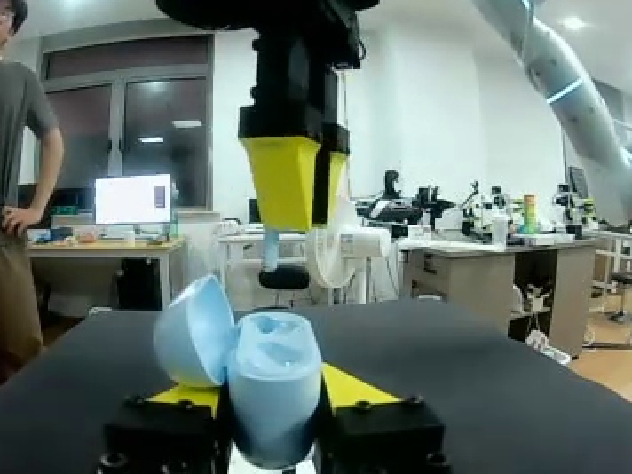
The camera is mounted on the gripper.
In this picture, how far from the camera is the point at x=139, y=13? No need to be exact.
Its depth is about 91 in.

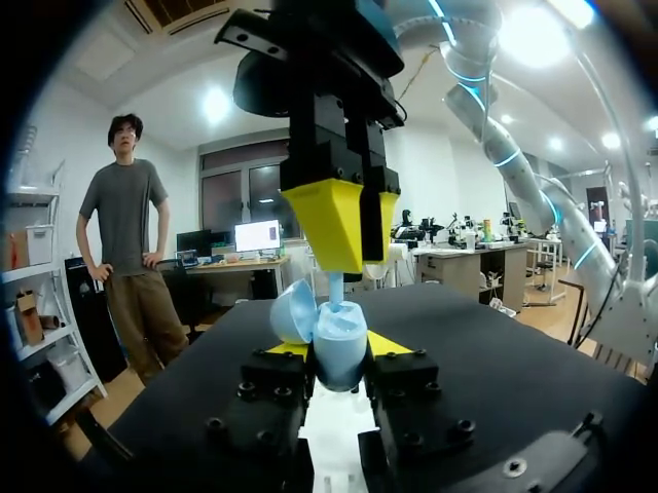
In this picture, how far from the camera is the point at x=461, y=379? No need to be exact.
Its depth is about 8 in.

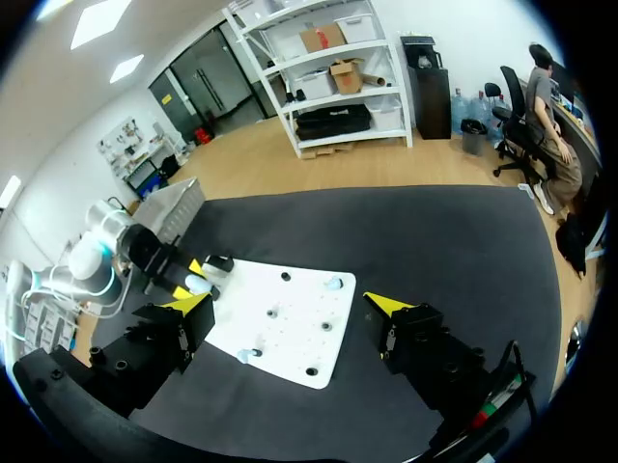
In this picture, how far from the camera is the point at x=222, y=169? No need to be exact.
Its depth is about 107 in.

